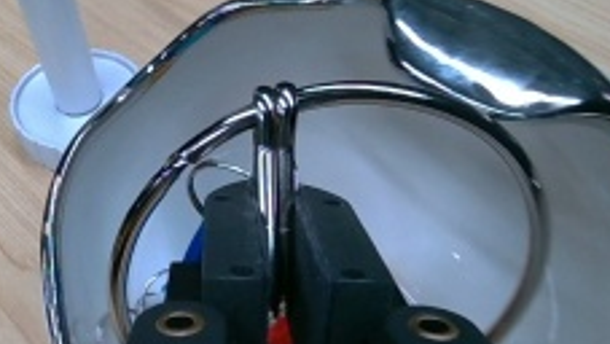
Work out which of the shiny chrome bowl located at (517, 68) and the spot at (565, 30) is closer to the camera. the shiny chrome bowl located at (517, 68)
Checking: how far is the spot at (103, 173) from my camera right now? Measure in centimetres. roughly 13.8 centimeters
Estimate the distance between the camera and the spot at (229, 270). Measure in centimetres. roughly 8.0 centimeters
How far is the spot at (455, 55) away from the shiny chrome bowl located at (517, 68)? Measure in centimetres. roughly 1.1 centimeters
Find out if the spot at (538, 1) is farther than 50 centimeters from the camera
Yes or no? no
How far is the spot at (25, 14) from me, looking through this camera? Measure in centimetres. roughly 19.7 centimeters
